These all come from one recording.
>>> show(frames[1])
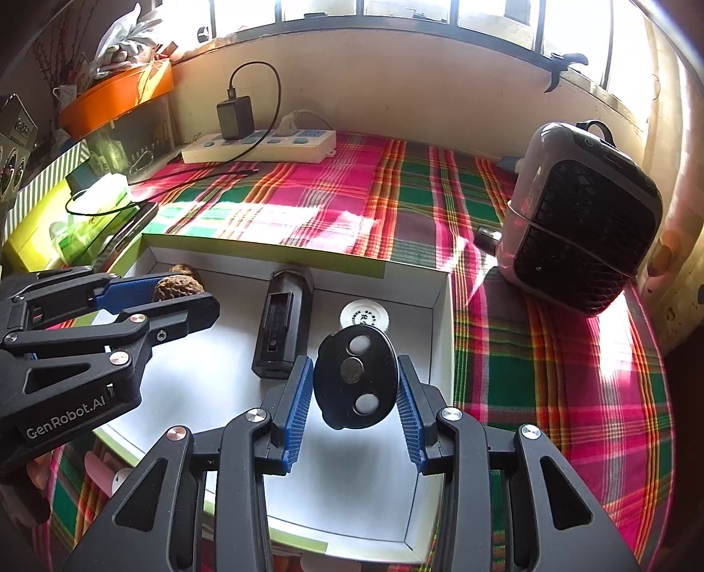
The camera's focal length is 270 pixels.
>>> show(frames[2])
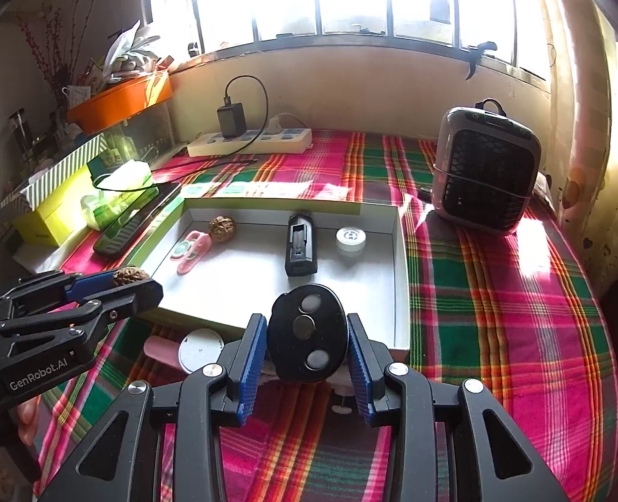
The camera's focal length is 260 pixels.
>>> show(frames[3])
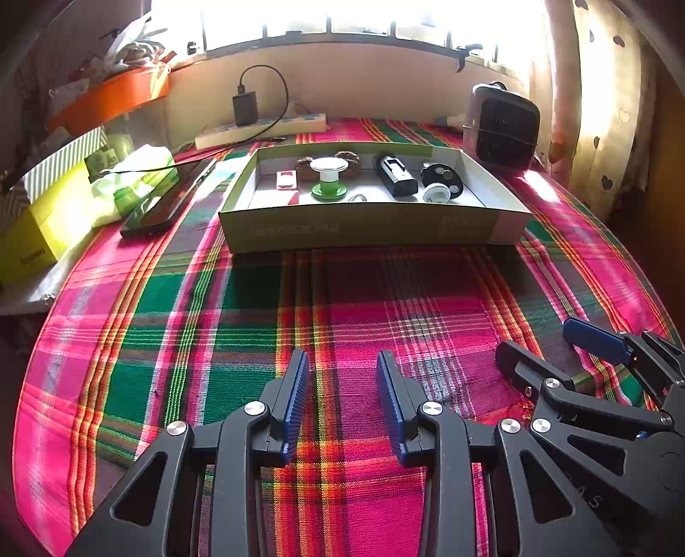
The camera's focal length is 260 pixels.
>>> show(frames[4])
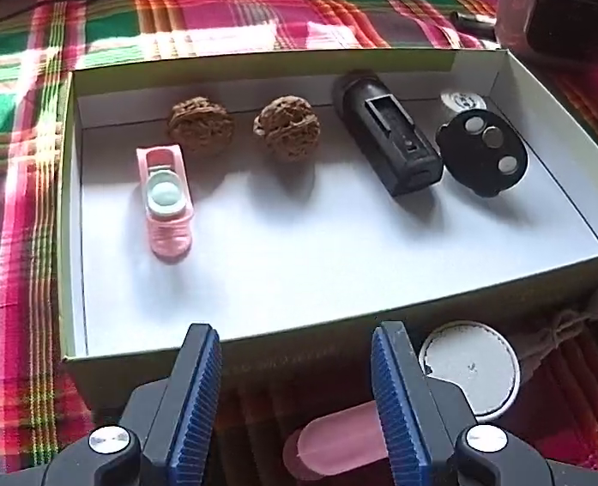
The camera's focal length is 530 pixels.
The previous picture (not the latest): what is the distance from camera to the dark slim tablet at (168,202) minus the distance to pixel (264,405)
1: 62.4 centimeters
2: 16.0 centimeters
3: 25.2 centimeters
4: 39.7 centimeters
2: 16.0 centimeters
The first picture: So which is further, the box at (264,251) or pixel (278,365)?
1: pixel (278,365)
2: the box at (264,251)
2: the box at (264,251)
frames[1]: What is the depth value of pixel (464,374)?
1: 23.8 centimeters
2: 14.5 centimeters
2: 14.5 centimeters
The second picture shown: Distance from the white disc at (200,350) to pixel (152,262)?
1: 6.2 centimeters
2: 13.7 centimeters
2: 13.7 centimeters
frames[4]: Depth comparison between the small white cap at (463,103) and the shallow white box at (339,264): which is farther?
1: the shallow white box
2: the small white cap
2: the small white cap
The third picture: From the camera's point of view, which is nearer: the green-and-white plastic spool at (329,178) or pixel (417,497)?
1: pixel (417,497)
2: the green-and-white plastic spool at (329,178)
1: pixel (417,497)
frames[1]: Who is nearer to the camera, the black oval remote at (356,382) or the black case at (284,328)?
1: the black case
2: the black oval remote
2: the black oval remote
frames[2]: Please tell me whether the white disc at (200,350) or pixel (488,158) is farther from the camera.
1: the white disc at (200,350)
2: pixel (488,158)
2: pixel (488,158)
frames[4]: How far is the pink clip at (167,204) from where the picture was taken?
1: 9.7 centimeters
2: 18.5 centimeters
2: 18.5 centimeters
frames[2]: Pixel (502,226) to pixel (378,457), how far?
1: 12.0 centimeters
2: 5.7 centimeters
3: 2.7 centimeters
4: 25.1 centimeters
4: 25.1 centimeters
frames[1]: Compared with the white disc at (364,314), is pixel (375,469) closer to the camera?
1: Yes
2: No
1: Yes
